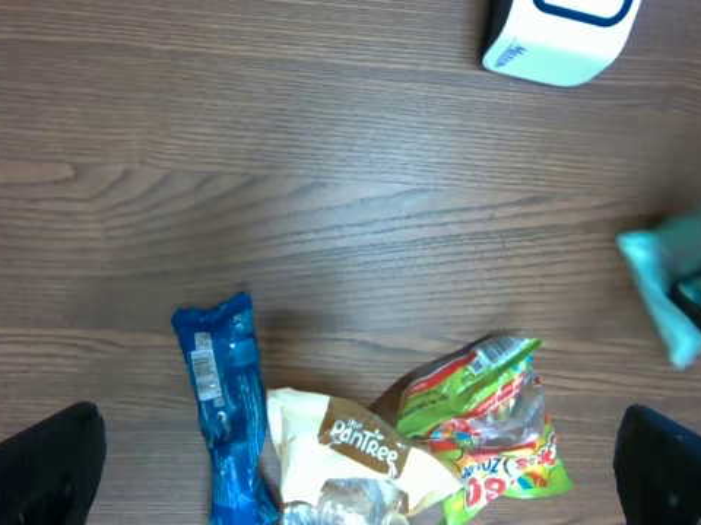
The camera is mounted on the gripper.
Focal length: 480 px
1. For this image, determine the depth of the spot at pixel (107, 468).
Approximately 37.2 centimetres
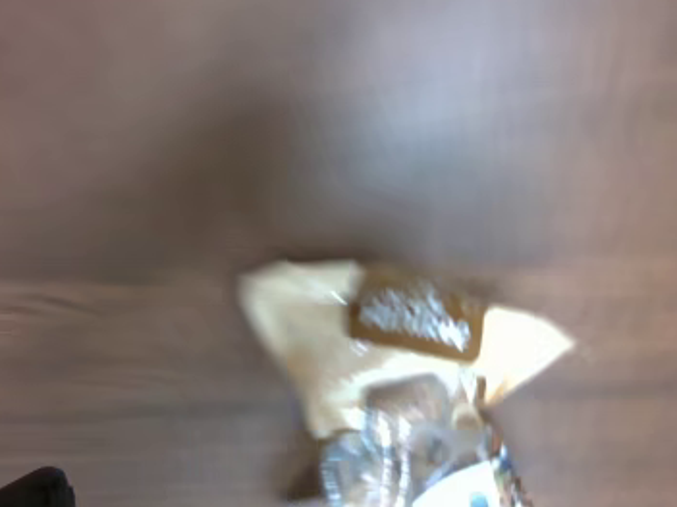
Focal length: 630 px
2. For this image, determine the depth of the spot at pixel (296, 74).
Approximately 32.1 centimetres
